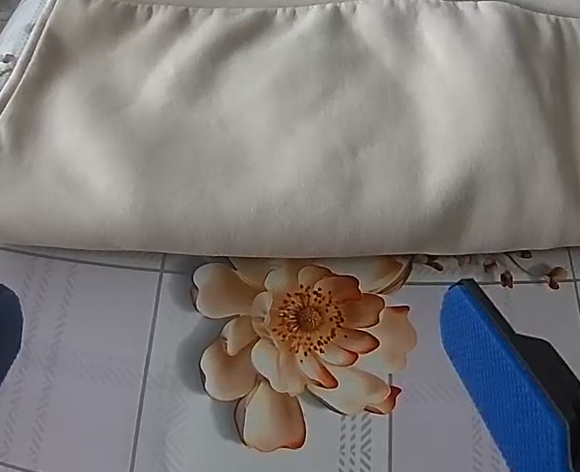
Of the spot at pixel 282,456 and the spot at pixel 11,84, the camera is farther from the spot at pixel 11,84.
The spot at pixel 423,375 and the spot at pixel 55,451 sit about 5.9 inches from each other.
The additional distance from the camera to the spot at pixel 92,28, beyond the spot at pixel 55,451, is 2.7 inches.
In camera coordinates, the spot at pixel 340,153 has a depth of 8.4 inches.
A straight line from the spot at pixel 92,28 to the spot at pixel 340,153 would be 6.0 inches long.
